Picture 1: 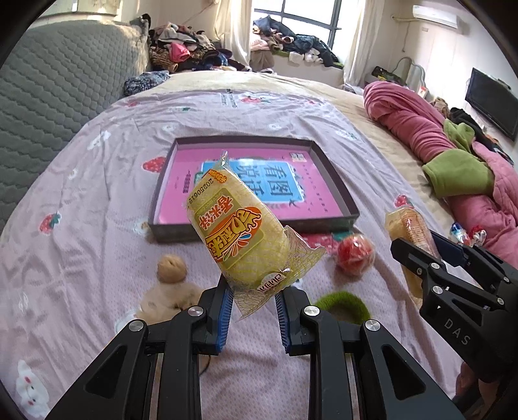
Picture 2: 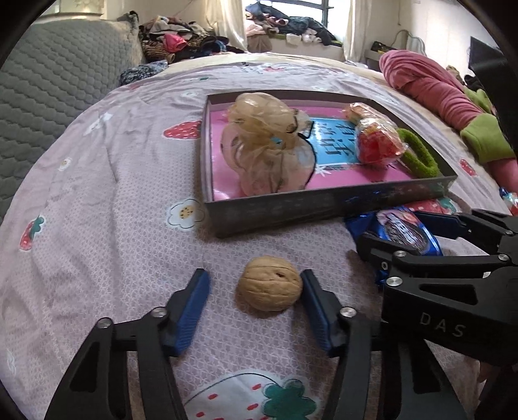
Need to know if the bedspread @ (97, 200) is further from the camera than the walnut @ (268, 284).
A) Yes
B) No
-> A)
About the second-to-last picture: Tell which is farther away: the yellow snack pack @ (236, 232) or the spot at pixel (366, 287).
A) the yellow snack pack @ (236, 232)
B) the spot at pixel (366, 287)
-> B)
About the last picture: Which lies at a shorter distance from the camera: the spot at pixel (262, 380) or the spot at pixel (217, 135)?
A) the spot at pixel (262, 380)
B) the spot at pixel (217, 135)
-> A)
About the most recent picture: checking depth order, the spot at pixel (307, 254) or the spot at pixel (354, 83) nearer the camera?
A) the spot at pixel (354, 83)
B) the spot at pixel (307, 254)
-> B)
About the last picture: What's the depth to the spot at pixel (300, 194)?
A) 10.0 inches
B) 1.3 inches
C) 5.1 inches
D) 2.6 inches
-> C)
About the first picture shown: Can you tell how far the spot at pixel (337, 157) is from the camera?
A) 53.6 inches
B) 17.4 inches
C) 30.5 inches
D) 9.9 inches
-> B)
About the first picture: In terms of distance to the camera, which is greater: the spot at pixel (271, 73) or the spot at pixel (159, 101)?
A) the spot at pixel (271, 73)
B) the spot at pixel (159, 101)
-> A)
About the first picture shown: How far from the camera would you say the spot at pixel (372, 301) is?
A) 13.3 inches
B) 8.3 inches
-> B)
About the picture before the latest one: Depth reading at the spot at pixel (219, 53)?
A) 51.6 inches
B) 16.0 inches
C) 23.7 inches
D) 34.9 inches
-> A)
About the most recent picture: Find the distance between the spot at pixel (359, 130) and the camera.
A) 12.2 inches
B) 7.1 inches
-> B)
